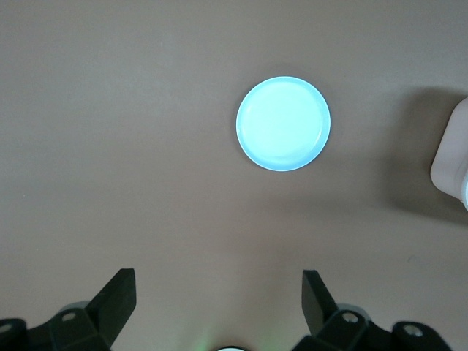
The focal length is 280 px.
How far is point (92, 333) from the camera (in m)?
0.091
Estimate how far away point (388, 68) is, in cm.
54.5
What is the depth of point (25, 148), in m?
0.621
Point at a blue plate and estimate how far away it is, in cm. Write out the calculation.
Position in the image: (283, 115)
Endpoints: (236, 123), (330, 123)
Size in pixels = 330 - 236 = 94 px
Physical size ≈ 18.6 cm
Distance = focal length · physical size / size in pixels = 280 · 18.6 / 94 = 55.4 cm
